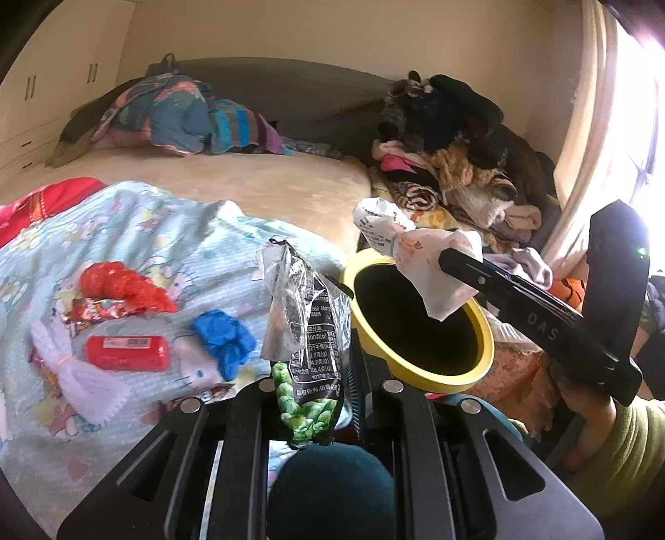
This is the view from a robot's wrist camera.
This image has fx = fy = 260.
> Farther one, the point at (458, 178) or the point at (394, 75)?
The point at (394, 75)
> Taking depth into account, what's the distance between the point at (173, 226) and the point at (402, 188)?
Approx. 89.6cm
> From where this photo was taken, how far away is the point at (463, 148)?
Approx. 87.5cm
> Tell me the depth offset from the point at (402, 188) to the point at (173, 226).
Approx. -63.5cm
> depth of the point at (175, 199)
Approx. 47.6cm
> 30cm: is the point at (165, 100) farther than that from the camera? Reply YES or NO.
YES
